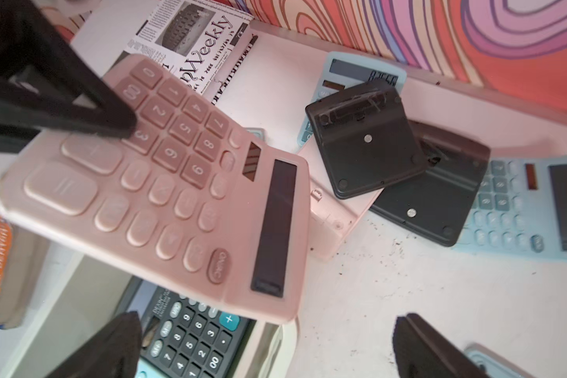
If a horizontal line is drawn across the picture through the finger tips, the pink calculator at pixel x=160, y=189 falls above it.
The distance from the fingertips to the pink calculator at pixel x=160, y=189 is 0.08 m.
